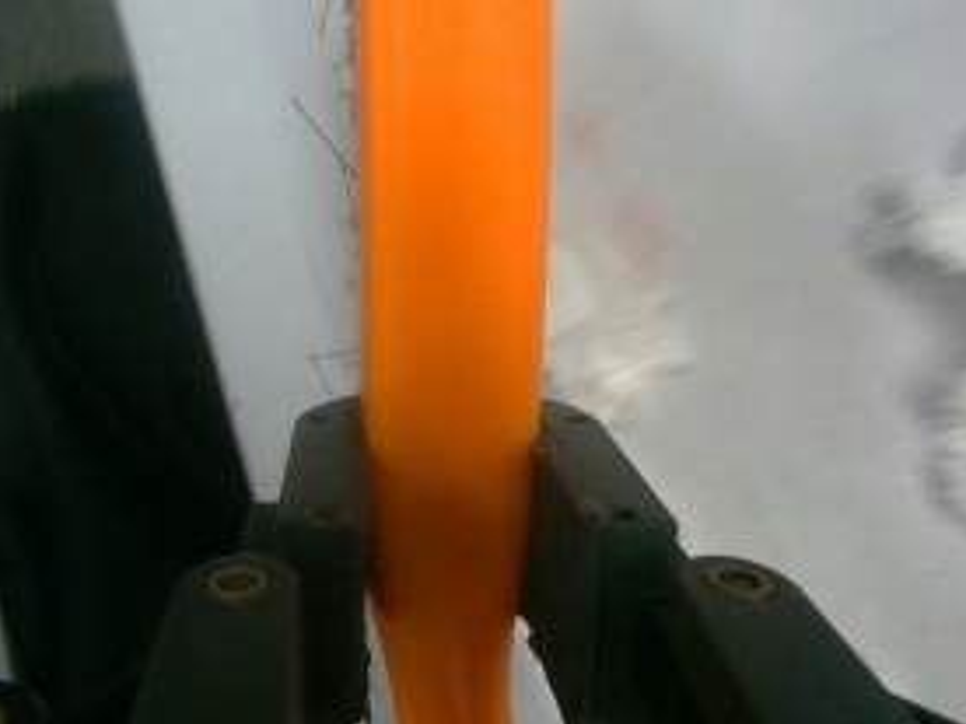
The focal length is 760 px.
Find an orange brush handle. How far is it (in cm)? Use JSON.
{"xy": [453, 54], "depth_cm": 8.0}
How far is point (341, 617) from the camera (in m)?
0.077
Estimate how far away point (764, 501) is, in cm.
16.3
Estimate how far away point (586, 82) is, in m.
0.185
